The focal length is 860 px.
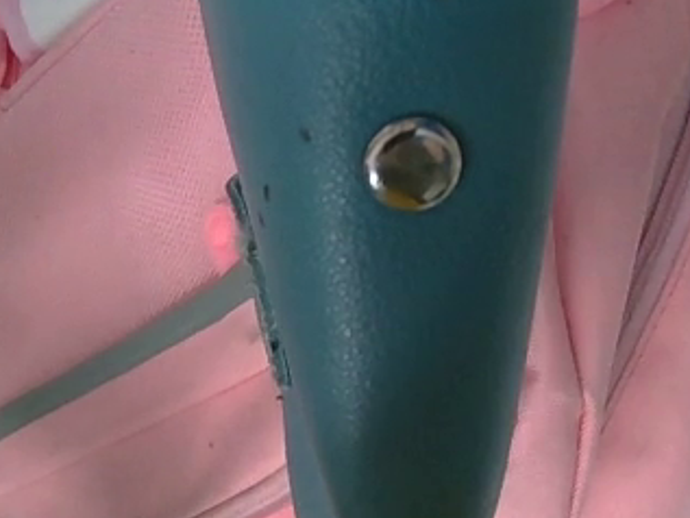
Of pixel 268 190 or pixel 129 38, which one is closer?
pixel 268 190

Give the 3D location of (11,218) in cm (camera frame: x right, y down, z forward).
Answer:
(-10.8, -1.3, 28.7)

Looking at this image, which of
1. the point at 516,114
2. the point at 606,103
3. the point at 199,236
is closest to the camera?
the point at 516,114

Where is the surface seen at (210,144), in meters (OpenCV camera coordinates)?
(-0.036, -0.030, 0.239)

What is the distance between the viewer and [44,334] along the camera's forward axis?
0.923 ft

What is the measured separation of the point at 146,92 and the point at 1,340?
4.16 inches

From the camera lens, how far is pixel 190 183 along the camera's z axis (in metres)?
0.243

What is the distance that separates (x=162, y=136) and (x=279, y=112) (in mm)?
193

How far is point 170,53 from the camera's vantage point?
244mm

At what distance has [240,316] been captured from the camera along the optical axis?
0.224 m

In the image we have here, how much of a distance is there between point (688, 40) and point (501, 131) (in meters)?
0.154

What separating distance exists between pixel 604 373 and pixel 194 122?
12.8cm

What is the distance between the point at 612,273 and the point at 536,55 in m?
0.144

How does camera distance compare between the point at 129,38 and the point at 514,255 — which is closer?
the point at 514,255

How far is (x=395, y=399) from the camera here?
7.0 centimetres

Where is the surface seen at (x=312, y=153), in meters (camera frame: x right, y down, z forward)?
(-0.002, -0.007, 0.063)

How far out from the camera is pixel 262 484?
0.216m

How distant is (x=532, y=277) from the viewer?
0.229 ft

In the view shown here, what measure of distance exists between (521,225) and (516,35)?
14mm

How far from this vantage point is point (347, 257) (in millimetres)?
65

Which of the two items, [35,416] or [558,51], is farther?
[35,416]

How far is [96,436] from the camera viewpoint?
266 millimetres

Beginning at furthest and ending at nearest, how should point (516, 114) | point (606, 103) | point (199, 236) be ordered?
point (199, 236)
point (606, 103)
point (516, 114)
